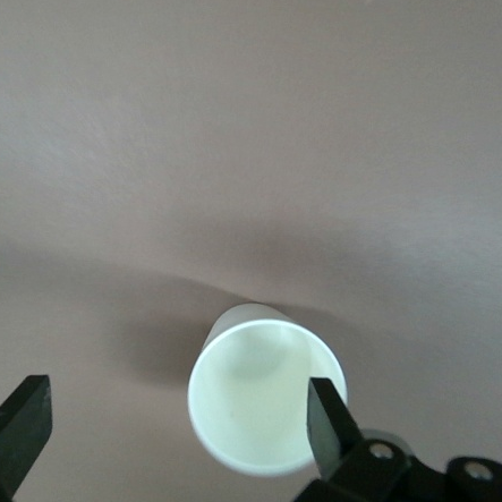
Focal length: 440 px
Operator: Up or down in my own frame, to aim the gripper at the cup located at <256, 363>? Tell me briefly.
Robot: You'd move down.
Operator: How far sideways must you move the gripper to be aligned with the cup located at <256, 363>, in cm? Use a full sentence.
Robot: The left/right displacement of the cup located at <256, 363> relative to the tool tip is 4.3cm right.
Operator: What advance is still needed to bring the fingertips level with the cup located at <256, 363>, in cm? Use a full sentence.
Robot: Only counting the approach direction, the cup located at <256, 363> is forward of the fingertip plane by 12.4cm.
